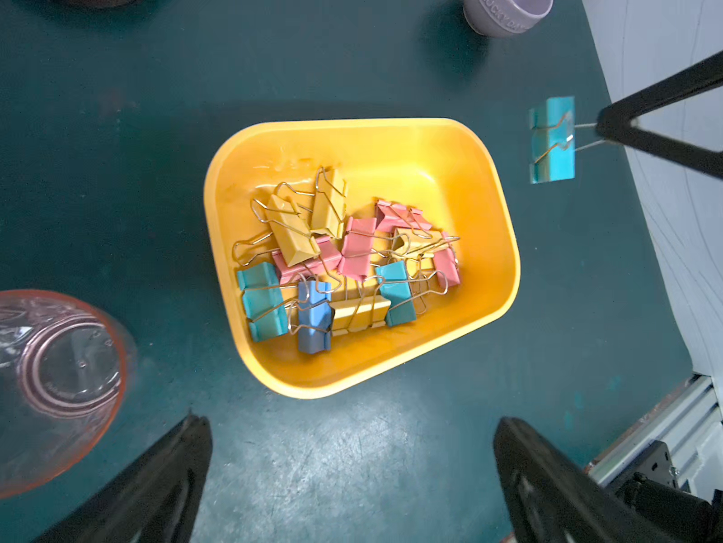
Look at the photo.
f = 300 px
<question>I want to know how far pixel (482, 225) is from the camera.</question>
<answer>29.1 centimeters.</answer>
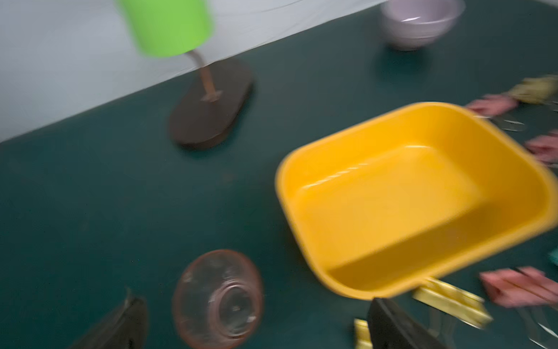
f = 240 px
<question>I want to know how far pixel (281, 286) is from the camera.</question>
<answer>26.8 centimeters.</answer>
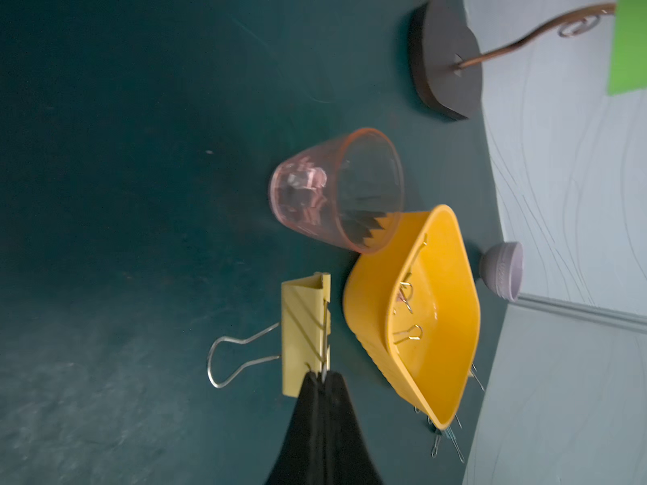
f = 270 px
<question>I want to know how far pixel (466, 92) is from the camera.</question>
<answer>39.3 centimeters.</answer>
